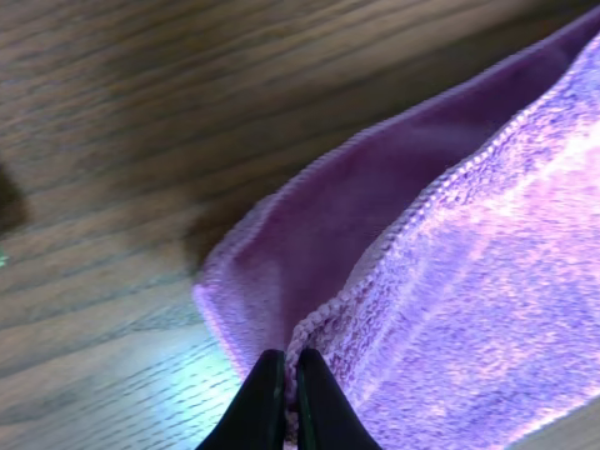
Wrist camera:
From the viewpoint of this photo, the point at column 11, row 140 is 14 cm away.
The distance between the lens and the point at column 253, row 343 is 15 cm.
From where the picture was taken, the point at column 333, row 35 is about 15 cm away.
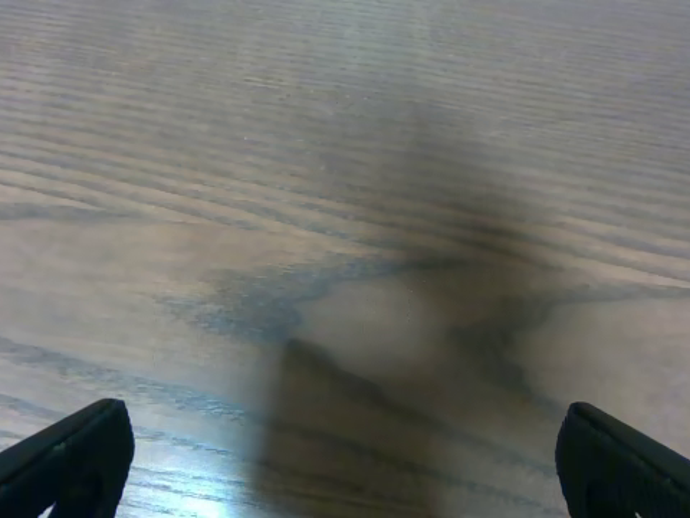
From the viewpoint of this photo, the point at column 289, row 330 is 19 cm away.
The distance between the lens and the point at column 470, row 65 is 23 cm.
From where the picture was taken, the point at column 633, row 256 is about 20 cm away.
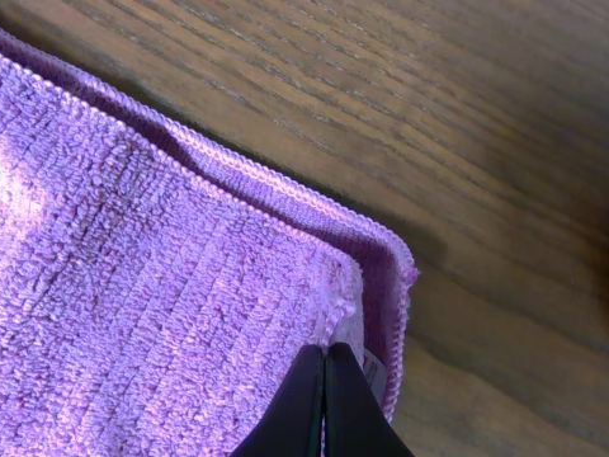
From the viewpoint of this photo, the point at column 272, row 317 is 13 cm away.
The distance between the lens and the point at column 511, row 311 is 14 cm.
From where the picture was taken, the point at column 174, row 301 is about 13 cm away.
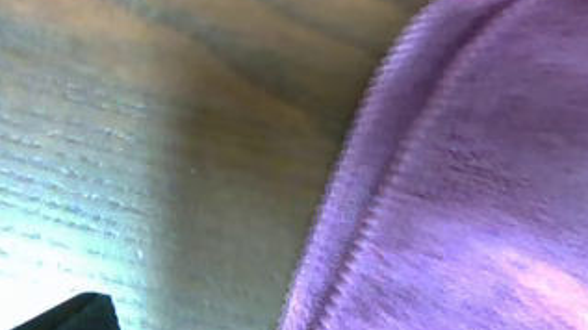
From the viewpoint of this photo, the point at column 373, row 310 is 15 cm away.
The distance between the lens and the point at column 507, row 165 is 15 cm.
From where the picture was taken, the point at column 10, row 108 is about 14 cm away.
